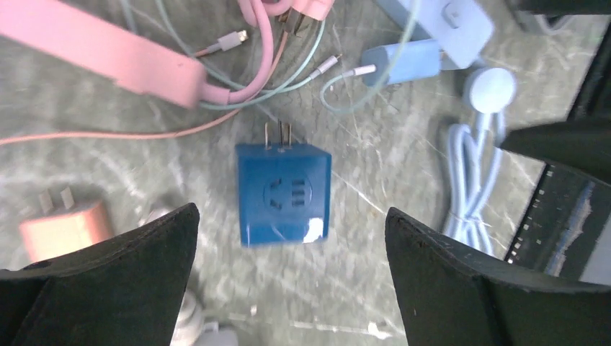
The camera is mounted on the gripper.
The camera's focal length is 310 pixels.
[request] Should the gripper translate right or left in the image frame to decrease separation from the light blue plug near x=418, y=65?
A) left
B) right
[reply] B) right
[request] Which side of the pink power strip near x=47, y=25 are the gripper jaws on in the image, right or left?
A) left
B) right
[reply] B) right
